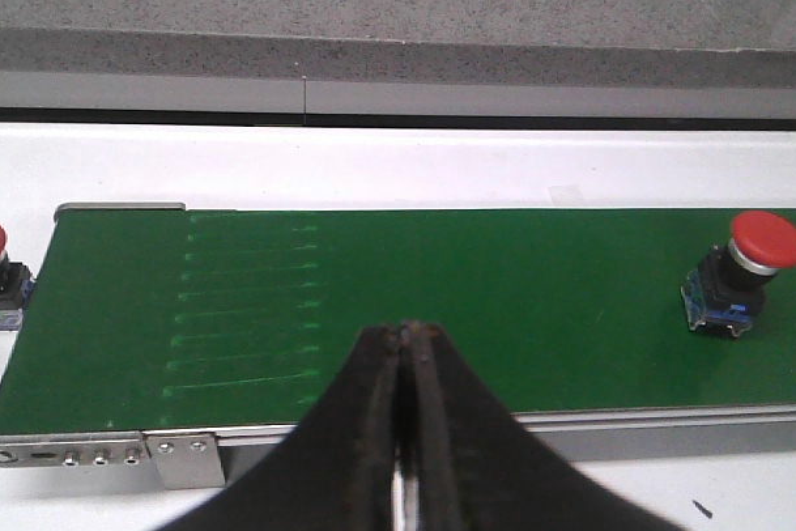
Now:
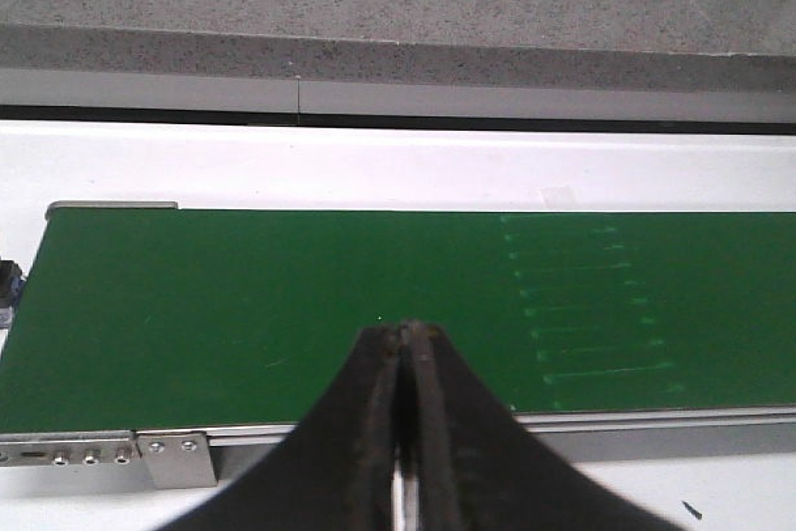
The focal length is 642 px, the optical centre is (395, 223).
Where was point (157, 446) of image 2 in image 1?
[166, 447]
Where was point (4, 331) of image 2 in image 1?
[14, 333]
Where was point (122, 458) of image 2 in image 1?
[131, 459]
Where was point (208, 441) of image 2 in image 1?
[217, 441]
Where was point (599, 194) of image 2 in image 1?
[606, 192]
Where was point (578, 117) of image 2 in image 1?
[585, 114]
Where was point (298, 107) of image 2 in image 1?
[304, 108]
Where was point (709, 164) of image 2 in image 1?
[717, 160]
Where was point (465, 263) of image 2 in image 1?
[472, 262]
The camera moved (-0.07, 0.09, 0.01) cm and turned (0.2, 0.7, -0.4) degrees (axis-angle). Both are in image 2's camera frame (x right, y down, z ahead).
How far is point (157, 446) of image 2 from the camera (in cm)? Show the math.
Match in image 1: (166, 447)
Lens distortion: small
Corrected for the turn = (166, 447) rotated by (-0.2, -0.7, 0.4) degrees = (155, 449)
Shift in y = 449 - 446 = 3 px, too small to triangulate
Depth ≈ 32.7 cm
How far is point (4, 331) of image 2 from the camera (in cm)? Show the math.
Match in image 1: (14, 333)
Lens distortion: small
Corrected for the turn = (14, 333) rotated by (-0.2, -0.7, 0.4) degrees = (2, 333)
Shift in x = 2 - 4 = -2 px, too small to triangulate
Depth ≈ 42.4 cm
